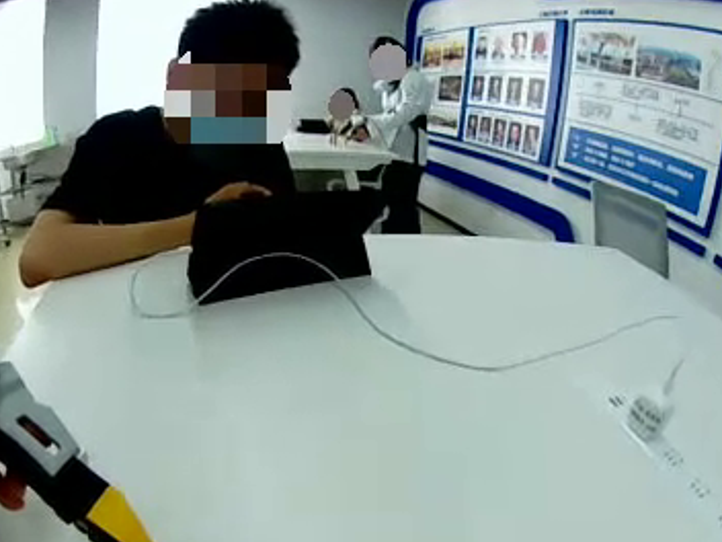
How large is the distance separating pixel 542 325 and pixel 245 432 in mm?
375

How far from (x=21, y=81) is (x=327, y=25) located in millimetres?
3184

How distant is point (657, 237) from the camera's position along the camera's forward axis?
1346mm

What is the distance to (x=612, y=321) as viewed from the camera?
21.36 inches

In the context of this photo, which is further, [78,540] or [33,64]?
[33,64]

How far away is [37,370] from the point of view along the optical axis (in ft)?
1.04

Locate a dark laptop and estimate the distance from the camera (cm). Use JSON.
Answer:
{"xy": [282, 241], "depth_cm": 50.1}

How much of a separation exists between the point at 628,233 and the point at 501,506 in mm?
1371

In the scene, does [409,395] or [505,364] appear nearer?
[409,395]

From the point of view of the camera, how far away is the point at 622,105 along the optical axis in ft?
6.65

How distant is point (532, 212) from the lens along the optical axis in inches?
113.40

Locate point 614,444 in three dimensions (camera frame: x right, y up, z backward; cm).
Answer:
(22.0, -13.3, -30.2)

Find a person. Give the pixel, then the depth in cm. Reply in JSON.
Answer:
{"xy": [189, 171], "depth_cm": 66.2}

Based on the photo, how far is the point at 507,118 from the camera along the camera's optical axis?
3.03m

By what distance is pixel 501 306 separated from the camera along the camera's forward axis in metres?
0.53

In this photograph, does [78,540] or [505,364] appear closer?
[78,540]

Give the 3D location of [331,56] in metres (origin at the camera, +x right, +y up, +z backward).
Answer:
(-0.267, 2.311, -4.206)

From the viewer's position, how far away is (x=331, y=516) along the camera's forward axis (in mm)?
222

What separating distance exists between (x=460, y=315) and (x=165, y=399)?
0.33m
